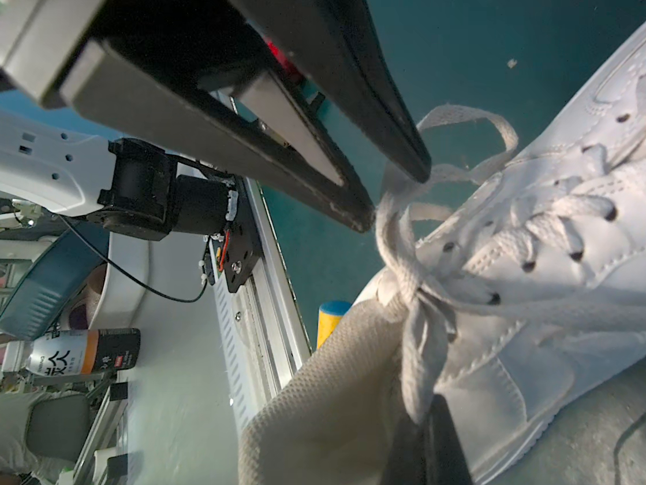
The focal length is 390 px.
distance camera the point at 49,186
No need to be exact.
About 0.39 meters from the camera.
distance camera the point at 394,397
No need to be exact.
About 0.15 meters from the camera.
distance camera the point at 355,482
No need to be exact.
About 0.07 meters from the camera.
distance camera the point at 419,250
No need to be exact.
About 0.12 meters from the camera.
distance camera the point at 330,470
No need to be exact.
About 0.14 meters from the camera.
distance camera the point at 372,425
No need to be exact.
About 0.16 meters from the camera.
